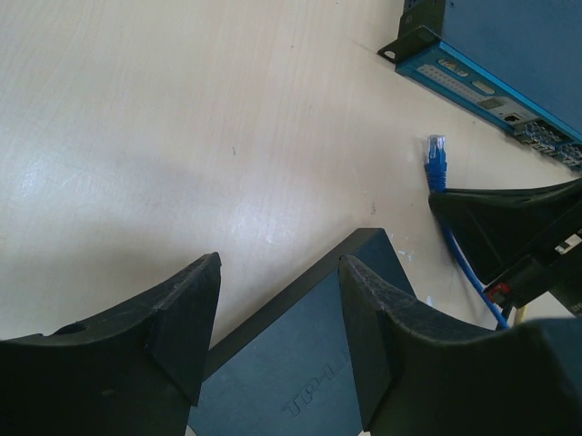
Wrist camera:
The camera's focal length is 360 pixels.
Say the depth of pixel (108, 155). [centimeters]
17.8 cm.
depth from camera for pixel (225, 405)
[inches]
7.1 in.
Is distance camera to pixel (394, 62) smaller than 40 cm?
Yes.
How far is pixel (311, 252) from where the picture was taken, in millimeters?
234 mm.
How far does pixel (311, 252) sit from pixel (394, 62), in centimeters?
16.1 cm.
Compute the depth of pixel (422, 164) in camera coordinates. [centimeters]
28.8 cm.
